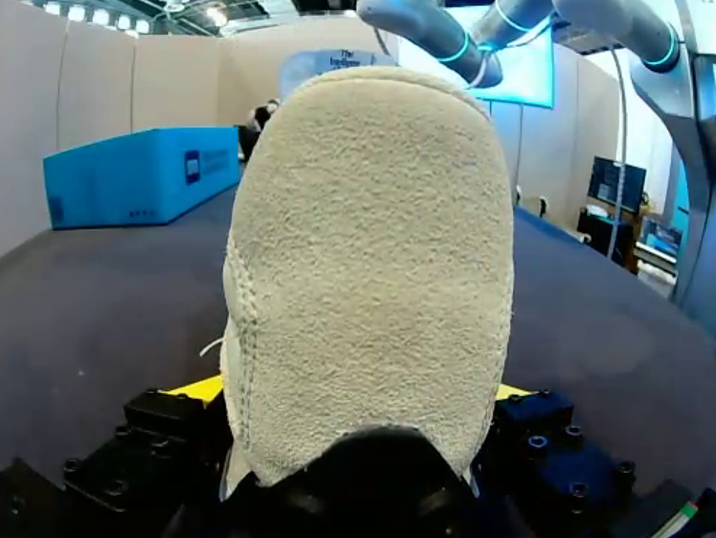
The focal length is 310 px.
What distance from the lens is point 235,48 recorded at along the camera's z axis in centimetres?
201.1

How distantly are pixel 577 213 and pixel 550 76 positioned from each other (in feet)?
4.39

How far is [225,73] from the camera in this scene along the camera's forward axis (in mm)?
2105

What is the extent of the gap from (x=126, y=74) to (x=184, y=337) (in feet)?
8.74

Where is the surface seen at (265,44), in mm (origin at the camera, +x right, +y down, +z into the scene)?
(-765, -1883, 1984)

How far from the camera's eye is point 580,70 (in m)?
1.60

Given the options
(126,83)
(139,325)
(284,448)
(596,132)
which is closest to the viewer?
(284,448)

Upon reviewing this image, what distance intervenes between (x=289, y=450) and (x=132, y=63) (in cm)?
282.2

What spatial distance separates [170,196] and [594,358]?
52.2 cm

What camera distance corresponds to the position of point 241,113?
225.6cm

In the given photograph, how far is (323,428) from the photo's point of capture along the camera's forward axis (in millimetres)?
55

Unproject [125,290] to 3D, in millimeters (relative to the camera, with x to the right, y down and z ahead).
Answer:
(-200, 21, 208)

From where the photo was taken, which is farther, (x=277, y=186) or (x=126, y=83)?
(x=126, y=83)

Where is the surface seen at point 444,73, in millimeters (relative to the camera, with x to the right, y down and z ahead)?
(549, -1218, 1583)

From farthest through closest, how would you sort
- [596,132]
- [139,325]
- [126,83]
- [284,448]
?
1. [596,132]
2. [126,83]
3. [139,325]
4. [284,448]

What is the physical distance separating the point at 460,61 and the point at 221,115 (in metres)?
2.46

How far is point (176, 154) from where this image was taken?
380 mm

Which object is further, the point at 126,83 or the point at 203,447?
the point at 126,83

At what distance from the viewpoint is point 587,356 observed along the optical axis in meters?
0.16

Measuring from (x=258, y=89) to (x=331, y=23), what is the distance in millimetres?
820

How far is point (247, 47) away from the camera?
200.5 cm

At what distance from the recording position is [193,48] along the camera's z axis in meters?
1.85

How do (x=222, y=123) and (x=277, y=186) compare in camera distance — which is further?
(x=222, y=123)
